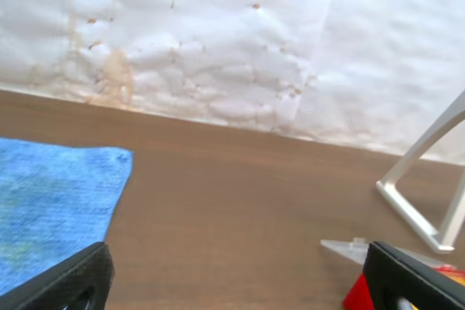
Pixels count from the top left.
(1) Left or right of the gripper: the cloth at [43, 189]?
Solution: left
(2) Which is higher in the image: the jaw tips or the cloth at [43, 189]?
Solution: the cloth at [43, 189]
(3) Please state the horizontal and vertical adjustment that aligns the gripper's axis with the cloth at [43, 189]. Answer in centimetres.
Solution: 24.0 centimetres left / 11.1 centimetres down
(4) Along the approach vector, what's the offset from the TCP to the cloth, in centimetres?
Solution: 19.6 centimetres
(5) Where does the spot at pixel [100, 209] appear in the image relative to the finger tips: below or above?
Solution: above
